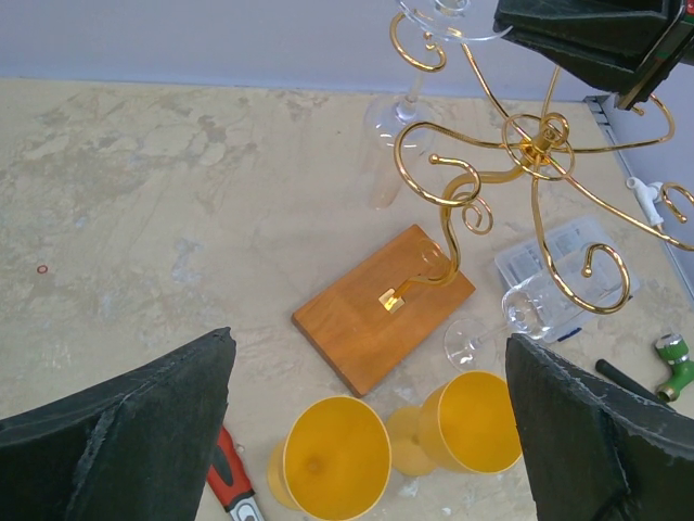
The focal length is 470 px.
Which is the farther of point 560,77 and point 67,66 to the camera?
point 560,77

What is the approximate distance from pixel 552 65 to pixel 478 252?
398 millimetres

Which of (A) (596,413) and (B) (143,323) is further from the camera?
(B) (143,323)

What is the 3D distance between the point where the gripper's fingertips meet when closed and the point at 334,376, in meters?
0.40

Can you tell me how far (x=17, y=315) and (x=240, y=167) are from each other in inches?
11.32

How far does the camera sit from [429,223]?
65.7 cm

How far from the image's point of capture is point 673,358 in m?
0.63

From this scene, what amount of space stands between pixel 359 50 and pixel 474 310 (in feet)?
1.35

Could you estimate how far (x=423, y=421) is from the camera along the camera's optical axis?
1.283ft

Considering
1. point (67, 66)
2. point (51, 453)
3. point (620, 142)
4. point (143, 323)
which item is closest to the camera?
point (51, 453)

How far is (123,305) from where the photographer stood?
51.5 centimetres

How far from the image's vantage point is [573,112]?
862mm

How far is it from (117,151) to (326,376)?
14.60 inches

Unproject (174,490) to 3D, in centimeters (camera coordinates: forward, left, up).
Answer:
(10.9, 3.9, -5.2)

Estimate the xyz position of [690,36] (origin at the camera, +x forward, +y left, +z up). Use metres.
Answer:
(0.209, -0.166, 0.109)

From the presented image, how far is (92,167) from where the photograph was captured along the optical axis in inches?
22.69

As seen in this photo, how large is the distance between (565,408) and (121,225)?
0.55 meters

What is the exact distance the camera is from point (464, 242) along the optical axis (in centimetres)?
65.5

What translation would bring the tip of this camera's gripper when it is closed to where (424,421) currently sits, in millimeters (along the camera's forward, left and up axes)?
(239, -58, -110)

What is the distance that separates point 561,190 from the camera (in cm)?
75.4

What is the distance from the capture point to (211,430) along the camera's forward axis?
0.431 ft

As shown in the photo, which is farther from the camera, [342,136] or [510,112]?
[510,112]

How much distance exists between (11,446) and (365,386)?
1.531 feet

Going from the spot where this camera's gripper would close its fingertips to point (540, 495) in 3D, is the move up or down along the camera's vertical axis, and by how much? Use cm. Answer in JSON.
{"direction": "down", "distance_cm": 3.2}

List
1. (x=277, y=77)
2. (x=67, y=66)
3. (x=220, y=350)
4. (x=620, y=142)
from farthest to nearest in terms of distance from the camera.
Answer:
1. (x=620, y=142)
2. (x=277, y=77)
3. (x=67, y=66)
4. (x=220, y=350)

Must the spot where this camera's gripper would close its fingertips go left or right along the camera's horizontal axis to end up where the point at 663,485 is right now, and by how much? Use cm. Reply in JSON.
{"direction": "right", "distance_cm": 3.6}

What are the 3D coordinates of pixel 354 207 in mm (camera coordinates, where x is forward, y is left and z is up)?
(638, -11, 71)
